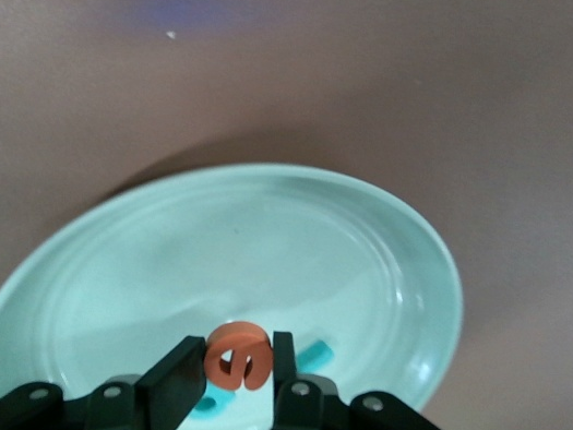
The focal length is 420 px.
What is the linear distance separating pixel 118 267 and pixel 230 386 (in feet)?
0.199

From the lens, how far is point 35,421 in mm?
99

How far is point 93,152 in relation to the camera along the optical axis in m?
0.140

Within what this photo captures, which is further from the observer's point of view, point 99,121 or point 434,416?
point 434,416

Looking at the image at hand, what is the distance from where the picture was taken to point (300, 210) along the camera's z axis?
0.163m

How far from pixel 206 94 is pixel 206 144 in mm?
18

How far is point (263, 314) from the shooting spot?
19.0cm

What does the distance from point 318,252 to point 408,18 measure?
94 mm

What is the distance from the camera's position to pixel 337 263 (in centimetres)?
18.4

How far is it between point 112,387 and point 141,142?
0.078 metres

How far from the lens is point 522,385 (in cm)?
28.0

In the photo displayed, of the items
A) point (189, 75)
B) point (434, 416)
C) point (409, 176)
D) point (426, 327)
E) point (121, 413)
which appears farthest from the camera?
point (434, 416)

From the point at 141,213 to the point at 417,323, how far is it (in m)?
0.134

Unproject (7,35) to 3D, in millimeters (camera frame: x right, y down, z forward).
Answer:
(-82, -53, 117)

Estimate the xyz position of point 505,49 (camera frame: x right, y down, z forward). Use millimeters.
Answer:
(82, -62, 159)

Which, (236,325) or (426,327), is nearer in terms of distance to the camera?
(236,325)

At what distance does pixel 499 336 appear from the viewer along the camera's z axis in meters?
0.247

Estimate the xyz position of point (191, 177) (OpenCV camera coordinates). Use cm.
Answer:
(-3.0, -1.2, 13.0)

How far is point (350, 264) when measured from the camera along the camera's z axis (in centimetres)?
18.5

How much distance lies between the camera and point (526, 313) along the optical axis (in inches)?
9.54

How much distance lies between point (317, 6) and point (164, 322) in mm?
136

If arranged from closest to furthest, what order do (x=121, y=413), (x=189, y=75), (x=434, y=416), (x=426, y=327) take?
(x=121, y=413), (x=189, y=75), (x=426, y=327), (x=434, y=416)

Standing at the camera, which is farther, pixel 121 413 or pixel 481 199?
pixel 481 199
